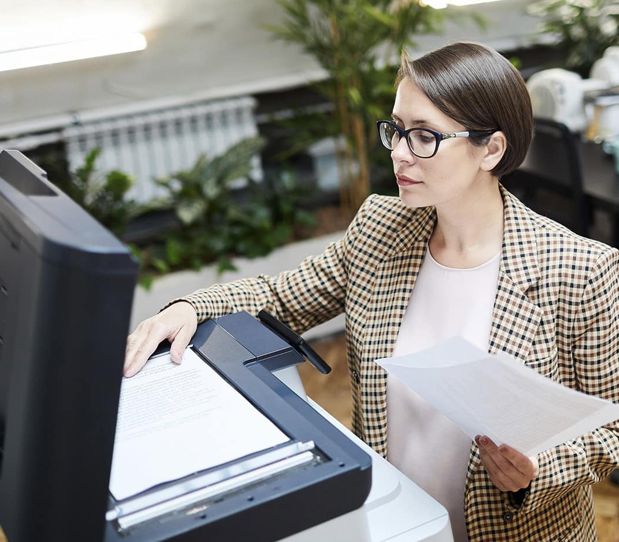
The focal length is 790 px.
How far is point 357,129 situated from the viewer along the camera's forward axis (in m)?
3.79

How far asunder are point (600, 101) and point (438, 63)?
258 cm

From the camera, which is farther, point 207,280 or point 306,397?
point 207,280

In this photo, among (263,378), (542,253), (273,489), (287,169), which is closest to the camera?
(273,489)

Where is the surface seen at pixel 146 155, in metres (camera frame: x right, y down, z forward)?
(-0.86, -0.61, 4.18)

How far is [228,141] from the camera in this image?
4346 mm

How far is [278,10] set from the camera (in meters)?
3.97

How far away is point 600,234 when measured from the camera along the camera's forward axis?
3553 mm

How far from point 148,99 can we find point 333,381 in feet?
5.90

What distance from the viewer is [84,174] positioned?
3.47m

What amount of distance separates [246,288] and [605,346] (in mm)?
566

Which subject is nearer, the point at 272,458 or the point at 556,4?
the point at 272,458

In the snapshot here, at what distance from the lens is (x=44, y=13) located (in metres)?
3.36

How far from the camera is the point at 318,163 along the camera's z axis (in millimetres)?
4626

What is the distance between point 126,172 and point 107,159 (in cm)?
11

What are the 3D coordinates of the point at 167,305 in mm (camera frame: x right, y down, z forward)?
(-210, 51, 1172)

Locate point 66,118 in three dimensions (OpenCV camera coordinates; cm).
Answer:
(-120, -75, 390)

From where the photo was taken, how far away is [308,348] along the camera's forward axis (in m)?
1.09

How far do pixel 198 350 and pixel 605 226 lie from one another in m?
3.28

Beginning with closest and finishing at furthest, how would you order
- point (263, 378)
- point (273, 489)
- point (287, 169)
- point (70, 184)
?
point (273, 489)
point (263, 378)
point (70, 184)
point (287, 169)

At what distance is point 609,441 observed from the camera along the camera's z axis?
1.11 metres

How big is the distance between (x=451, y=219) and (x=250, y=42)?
10.2 ft

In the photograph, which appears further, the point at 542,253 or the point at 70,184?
the point at 70,184
